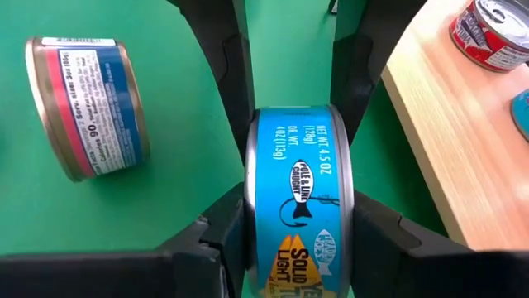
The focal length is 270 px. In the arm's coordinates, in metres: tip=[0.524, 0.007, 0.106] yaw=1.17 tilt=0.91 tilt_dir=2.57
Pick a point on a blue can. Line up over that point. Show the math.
Blue can: pixel (302, 199)
Going straight down, the gripper lands at: (290, 194)
Error right in the picture ~ -0.003 m
Error up in the picture ~ -0.010 m
Picture right, in the arm's axes = (cos(yaw), sin(yaw)) = (cos(1.17), sin(1.17)) = (0.390, 0.921)
Picture up, in the arm's axes = (-sin(yaw), cos(yaw)) = (-0.921, 0.390)
Move = error right * picture right + error up * picture up = -0.003 * (0.390, 0.921) + (-0.010) * (-0.921, 0.390) = (0.008, -0.007) m
New position = tip + move = (0.524, 0.007) + (0.008, -0.007) = (0.532, 0.000) m
Distance to move = sqrt(0.008**2 + (-0.007)**2) = 0.011 m
Already lined up (within 0.02 m)? 0.011 < 0.02, so yes
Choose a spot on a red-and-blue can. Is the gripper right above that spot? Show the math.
Red-and-blue can: pixel (87, 108)
Going straight down, the gripper lands at: (290, 194)
Error right in the picture ~ -0.097 m
Error up in the picture ~ 0.045 m
Picture right, in the arm's axes = (cos(yaw), sin(yaw)) = (cos(1.17), sin(1.17)) = (0.390, 0.921)
Picture up, in the arm's axes = (-sin(yaw), cos(yaw)) = (-0.921, 0.390)
Move = error right * picture right + error up * picture up = -0.097 * (0.390, 0.921) + 0.045 * (-0.921, 0.390) = (-0.079, -0.072) m
New position = tip + move = (0.524, 0.007) + (-0.079, -0.072) = (0.445, -0.065) m
Distance to move = sqrt((-0.079)**2 + (-0.072)**2) = 0.107 m
Lined up (within 0.02 m)? 0.107 >= 0.02, so no
